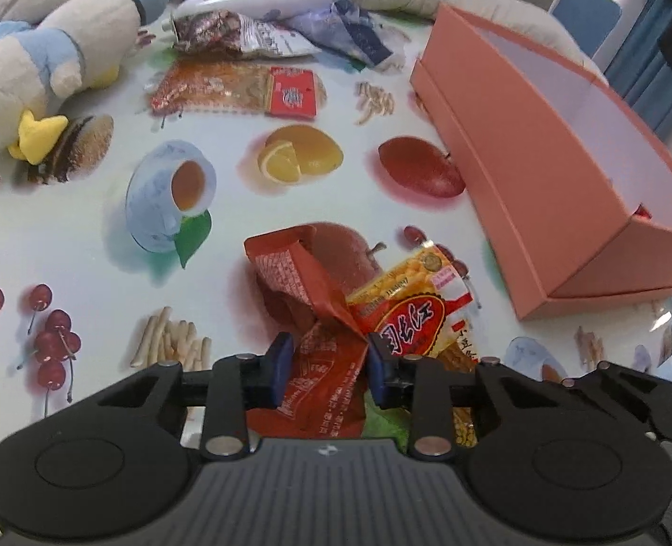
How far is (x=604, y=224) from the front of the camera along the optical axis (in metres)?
0.163

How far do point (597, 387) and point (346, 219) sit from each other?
0.200 m

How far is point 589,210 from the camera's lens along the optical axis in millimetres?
174

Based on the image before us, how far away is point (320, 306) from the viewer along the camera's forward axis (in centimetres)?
16.0

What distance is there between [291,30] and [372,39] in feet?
0.369

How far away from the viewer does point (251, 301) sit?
0.201 metres

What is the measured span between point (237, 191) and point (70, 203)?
0.436 feet

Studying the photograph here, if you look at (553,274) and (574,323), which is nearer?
(553,274)

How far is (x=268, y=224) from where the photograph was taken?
0.771ft

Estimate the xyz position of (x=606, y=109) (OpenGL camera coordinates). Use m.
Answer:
(0.420, 0.247, -0.382)

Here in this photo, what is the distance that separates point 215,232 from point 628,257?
28.2 cm

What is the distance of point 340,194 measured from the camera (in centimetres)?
26.6

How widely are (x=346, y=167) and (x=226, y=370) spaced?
8.87 inches

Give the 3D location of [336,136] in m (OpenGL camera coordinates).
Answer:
(0.001, 0.124, -0.304)

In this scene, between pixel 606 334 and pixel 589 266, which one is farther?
pixel 606 334

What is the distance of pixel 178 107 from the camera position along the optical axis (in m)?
0.280

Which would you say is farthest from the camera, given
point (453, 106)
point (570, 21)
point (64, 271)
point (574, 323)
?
point (570, 21)

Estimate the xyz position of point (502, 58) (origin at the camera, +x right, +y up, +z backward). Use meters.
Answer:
(0.143, 0.180, -0.236)

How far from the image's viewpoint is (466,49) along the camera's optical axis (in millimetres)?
285

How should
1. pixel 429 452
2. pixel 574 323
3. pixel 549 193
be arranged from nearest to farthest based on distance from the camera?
pixel 429 452 < pixel 549 193 < pixel 574 323

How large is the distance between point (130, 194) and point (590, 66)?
1037mm

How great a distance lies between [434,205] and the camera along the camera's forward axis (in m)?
0.286
